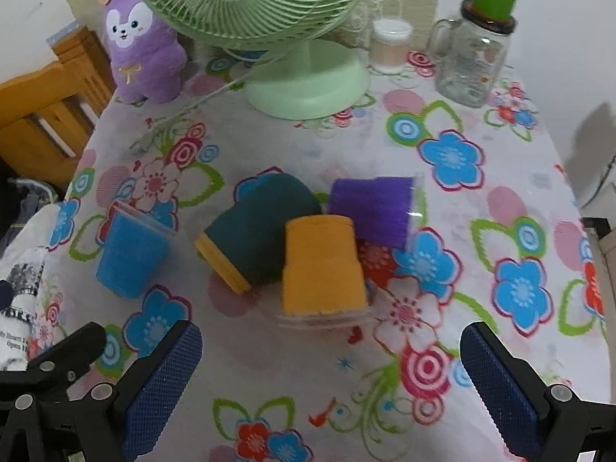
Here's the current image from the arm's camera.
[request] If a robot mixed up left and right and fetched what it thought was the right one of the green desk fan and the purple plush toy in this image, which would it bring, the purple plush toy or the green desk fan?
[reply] the purple plush toy
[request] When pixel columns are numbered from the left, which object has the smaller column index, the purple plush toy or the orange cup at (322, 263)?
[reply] the purple plush toy
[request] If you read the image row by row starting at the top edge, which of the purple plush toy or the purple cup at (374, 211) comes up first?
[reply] the purple plush toy
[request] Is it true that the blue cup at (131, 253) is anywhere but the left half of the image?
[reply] no
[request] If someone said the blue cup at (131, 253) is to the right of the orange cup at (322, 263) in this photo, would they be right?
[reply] no
